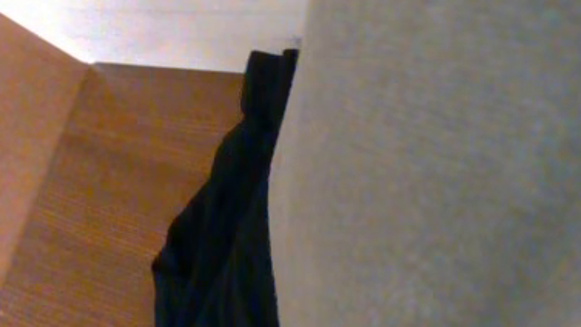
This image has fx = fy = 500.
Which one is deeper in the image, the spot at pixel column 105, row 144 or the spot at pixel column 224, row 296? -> spot at pixel column 105, row 144
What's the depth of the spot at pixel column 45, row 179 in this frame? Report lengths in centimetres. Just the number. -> 45.1
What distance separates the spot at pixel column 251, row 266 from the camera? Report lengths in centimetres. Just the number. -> 28.9
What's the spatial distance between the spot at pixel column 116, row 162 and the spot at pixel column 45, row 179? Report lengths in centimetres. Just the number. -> 7.8
